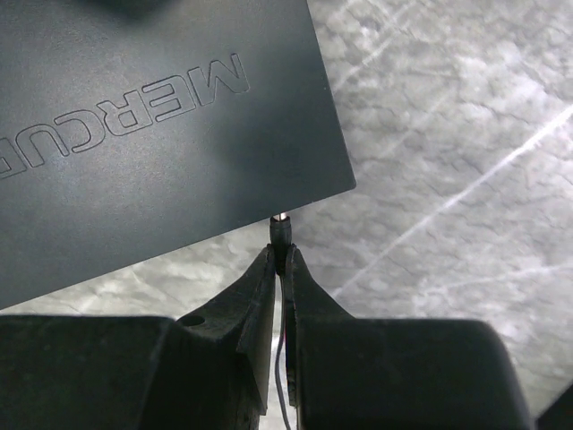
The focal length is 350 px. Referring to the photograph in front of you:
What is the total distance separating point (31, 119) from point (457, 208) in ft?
0.541

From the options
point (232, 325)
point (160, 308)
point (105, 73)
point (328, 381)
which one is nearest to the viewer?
point (328, 381)

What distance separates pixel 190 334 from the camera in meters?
0.041

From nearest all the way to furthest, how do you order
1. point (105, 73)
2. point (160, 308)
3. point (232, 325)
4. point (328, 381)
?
1. point (328, 381)
2. point (232, 325)
3. point (105, 73)
4. point (160, 308)

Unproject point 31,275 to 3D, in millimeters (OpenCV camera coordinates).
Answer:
(-88, 21, 118)

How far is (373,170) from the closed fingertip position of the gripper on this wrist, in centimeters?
5.4

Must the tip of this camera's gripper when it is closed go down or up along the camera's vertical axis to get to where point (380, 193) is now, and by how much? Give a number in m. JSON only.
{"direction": "up", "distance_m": 0.027}

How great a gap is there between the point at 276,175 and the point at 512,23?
108mm

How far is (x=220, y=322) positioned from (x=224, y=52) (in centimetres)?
7.5

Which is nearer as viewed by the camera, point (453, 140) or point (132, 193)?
point (132, 193)

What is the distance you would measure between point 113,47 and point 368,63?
0.088 meters

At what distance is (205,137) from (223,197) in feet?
0.068

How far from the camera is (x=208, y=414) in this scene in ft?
0.165

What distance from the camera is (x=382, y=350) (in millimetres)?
33

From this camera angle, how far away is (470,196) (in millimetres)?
161

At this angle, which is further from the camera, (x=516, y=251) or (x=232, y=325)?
(x=516, y=251)

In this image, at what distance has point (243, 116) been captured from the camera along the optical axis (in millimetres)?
111

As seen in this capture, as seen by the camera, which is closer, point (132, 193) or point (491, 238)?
point (132, 193)

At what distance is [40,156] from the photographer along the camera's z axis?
0.340 ft

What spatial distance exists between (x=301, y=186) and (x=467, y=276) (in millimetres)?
109

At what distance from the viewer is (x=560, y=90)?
0.145m

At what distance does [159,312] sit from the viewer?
16.9 centimetres

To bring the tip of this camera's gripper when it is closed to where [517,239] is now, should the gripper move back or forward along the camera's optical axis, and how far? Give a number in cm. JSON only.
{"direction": "forward", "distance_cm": 2.3}

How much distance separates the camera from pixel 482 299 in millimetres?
186

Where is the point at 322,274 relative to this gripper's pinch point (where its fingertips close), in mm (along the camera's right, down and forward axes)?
(20, 11, 20)

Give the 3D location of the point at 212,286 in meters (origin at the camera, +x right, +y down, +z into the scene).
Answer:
(-0.038, 0.034, 0.166)

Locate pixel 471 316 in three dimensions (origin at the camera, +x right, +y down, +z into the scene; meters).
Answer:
(0.097, 0.056, 0.190)
